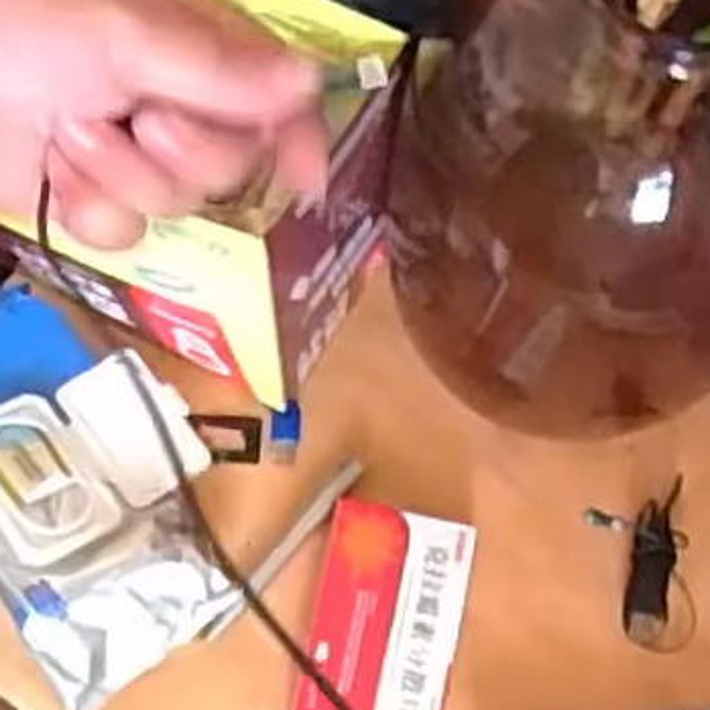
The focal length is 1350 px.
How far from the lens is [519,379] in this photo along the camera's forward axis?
675mm

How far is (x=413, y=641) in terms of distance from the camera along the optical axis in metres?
0.70

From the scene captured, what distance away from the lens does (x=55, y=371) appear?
74.1cm

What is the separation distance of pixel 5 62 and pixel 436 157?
11.57 inches

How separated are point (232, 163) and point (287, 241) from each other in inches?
8.90

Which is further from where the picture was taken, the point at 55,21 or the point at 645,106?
the point at 645,106

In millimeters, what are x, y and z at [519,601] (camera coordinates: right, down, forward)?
(86, 130, 716)

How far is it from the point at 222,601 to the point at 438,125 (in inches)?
10.24

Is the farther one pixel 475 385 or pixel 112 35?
pixel 475 385

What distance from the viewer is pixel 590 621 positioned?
0.72 metres

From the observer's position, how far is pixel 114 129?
38.5 cm

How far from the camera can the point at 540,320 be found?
641mm

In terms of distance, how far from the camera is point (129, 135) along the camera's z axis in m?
0.39

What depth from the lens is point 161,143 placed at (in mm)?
389

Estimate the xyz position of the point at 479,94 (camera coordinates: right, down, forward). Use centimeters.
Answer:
(5.2, -11.1, 60.3)

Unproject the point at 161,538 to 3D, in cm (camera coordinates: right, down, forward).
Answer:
(-9.9, 9.4, 68.7)

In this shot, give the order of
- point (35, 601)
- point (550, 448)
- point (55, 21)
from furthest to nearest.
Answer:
point (550, 448), point (35, 601), point (55, 21)

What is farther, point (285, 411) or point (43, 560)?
point (285, 411)

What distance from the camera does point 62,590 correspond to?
664 millimetres

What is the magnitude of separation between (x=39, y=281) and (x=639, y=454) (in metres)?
0.35

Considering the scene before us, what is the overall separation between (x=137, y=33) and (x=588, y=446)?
17.12 inches

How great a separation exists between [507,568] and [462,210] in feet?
0.66

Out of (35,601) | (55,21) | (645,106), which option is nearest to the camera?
(55,21)
